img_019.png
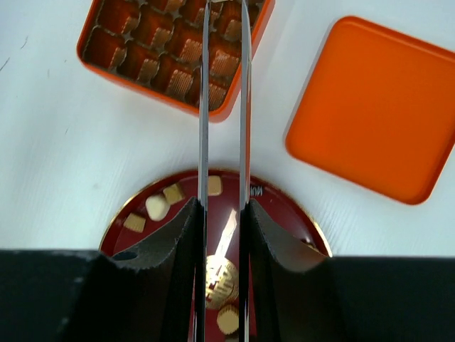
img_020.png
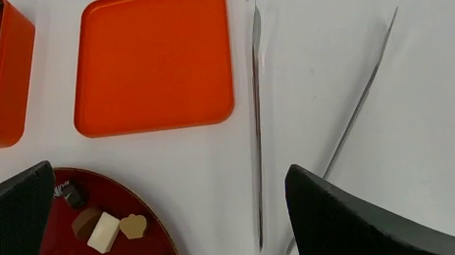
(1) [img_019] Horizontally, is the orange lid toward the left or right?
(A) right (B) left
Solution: (A)
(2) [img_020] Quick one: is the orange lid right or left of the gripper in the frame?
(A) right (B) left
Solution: (B)
